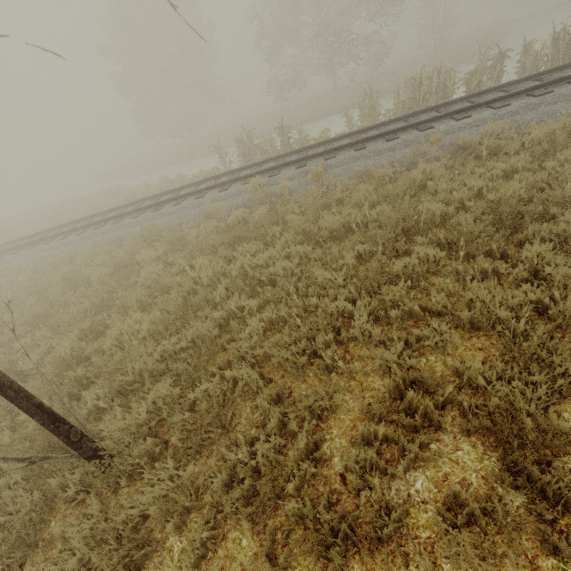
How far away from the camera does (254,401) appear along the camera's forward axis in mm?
3803

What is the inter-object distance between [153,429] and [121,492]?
702mm

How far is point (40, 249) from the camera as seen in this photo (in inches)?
495

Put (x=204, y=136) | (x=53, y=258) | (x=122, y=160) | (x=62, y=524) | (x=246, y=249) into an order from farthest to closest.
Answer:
1. (x=122, y=160)
2. (x=204, y=136)
3. (x=53, y=258)
4. (x=246, y=249)
5. (x=62, y=524)

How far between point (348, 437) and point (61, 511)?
3.59 meters

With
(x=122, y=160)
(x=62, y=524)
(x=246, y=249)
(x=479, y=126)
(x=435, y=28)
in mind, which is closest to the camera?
(x=62, y=524)

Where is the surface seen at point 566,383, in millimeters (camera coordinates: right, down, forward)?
(2607, 908, 2652)

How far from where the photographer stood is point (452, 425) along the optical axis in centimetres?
289

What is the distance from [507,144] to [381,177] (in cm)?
306

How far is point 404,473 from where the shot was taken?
2.60 m

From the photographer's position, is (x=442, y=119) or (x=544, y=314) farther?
(x=442, y=119)

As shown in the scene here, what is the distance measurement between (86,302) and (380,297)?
665 centimetres

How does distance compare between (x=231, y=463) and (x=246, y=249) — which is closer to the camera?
(x=231, y=463)

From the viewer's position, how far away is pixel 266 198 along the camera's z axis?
29.4 ft

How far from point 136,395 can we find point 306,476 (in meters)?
2.93

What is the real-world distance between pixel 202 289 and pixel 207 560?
4.05 m

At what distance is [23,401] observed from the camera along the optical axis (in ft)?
9.02

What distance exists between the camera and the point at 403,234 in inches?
215

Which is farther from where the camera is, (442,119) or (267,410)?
(442,119)

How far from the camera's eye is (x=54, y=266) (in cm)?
998

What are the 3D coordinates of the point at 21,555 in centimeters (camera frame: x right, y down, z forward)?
(-280, 287, 304)
